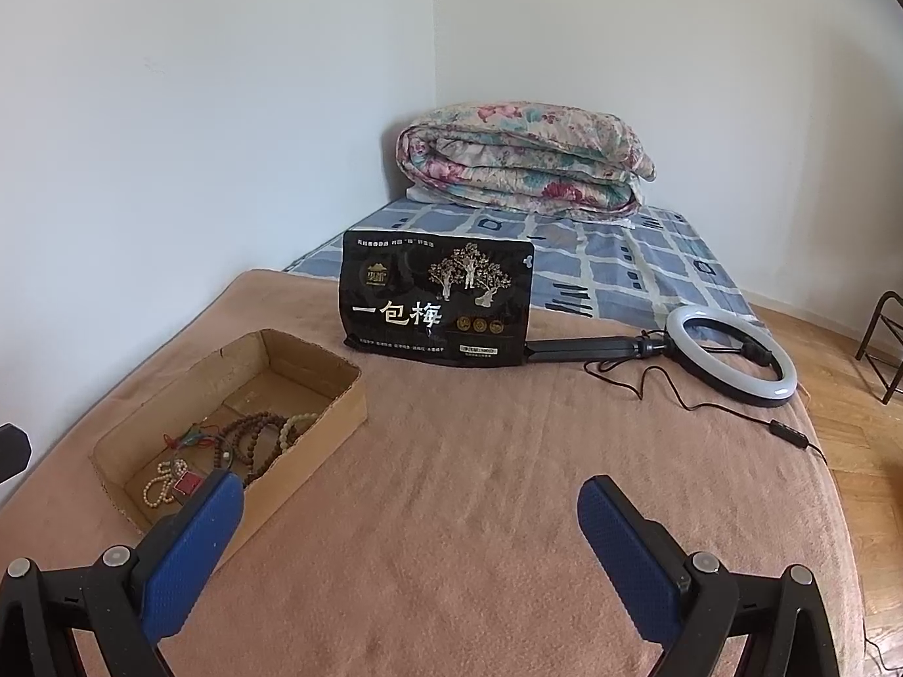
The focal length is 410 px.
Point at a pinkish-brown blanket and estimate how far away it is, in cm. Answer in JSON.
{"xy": [427, 596], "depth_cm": 26.6}
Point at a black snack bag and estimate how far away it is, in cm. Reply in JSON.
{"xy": [416, 297], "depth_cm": 49.2}
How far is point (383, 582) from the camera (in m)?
0.277
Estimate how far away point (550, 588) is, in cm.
26.2
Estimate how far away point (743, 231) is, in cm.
117.8
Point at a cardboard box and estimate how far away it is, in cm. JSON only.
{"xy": [270, 370], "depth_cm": 48.9}
